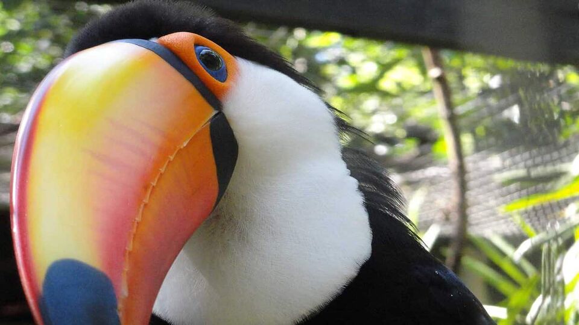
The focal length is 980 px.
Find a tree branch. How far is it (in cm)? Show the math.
Pixel: (451, 152)
Edge pixels: (435, 49), (458, 268)
Size in pixels = sqrt((458 - 435)^2 + (268 - 49)^2) = 220 px
Real size: about 35.0 cm
Distance = focal length * real size / size in pixels = 980 * 35.0 / 220 = 155.9 cm
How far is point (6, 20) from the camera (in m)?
1.45
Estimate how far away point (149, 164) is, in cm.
73.7
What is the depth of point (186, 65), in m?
0.80
